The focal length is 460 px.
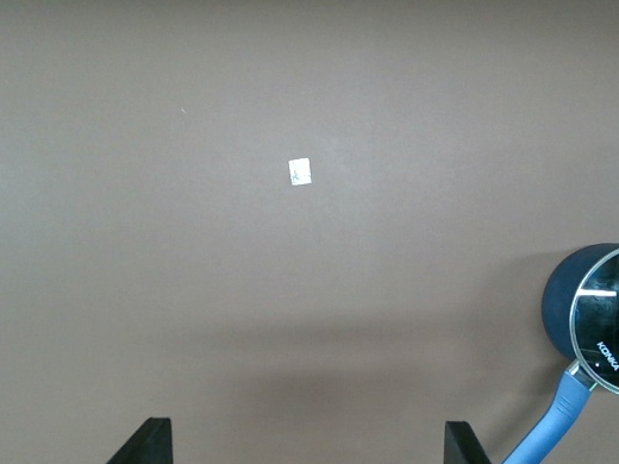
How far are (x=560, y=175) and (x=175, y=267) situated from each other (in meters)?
0.487

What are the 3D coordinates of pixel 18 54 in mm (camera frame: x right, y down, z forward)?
(-350, -214, 587)

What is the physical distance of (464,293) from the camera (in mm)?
558

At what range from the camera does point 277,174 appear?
0.570 metres

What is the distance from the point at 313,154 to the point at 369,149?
68 mm

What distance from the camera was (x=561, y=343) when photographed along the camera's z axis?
0.512m

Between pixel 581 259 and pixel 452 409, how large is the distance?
0.239 metres

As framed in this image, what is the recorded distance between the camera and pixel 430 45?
55.8cm

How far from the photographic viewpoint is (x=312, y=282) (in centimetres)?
56.8

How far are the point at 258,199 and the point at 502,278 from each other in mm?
317

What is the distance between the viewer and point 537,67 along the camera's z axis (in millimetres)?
550

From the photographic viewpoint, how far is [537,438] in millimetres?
463

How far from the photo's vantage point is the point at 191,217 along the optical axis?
0.577m

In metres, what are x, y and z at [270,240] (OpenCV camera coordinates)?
(-0.047, 0.011, 0.571)

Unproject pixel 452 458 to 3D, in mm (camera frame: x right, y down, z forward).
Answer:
(43, 69, 134)

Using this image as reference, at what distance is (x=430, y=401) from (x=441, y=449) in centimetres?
6.4

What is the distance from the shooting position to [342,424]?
568mm

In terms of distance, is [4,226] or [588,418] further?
[4,226]

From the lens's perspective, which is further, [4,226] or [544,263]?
[4,226]

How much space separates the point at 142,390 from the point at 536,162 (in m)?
0.566
